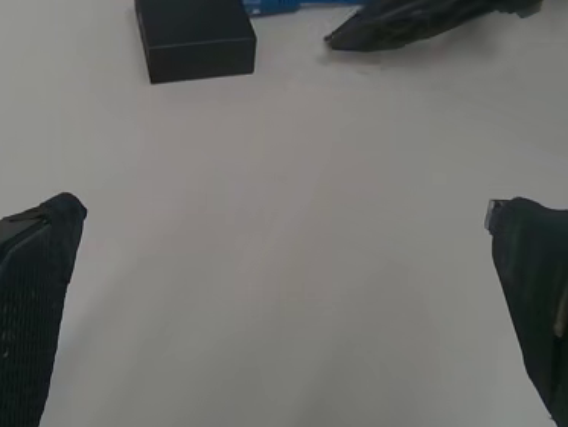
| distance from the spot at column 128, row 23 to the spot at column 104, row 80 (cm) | 4 |
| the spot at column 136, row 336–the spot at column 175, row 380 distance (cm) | 2 |
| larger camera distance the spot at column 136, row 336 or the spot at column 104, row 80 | spot at column 104, row 80 |
